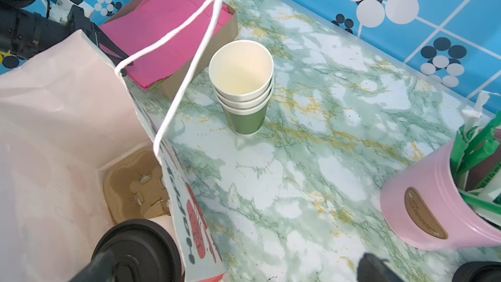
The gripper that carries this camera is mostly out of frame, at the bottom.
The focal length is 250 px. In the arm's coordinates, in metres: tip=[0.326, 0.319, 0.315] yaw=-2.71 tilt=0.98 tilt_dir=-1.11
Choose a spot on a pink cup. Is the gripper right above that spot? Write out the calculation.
Pink cup: pixel (430, 217)
Going straight down, the gripper lands at: (239, 275)
Error right in the image: about 0.214 m
Error up in the image: about 0.053 m
Image right, in the arm's axes = (cos(yaw), sin(yaw)) = (cos(-2.71), sin(-2.71)) = (-0.908, -0.418)
Image up, in the arm's axes = (-sin(yaw), cos(yaw)) = (0.418, -0.908)
Move = error right * image right + error up * image up = 0.214 * (-0.908, -0.418) + 0.053 * (0.418, -0.908) = (-0.172, -0.138) m
Goal = tip + move = (0.326, 0.319) + (-0.172, -0.138) = (0.154, 0.181) m
Length of the move = sqrt((-0.172)^2 + (-0.138)^2) = 0.221 m
Lined up (within 0.02 m)? 0.221 >= 0.02, so no
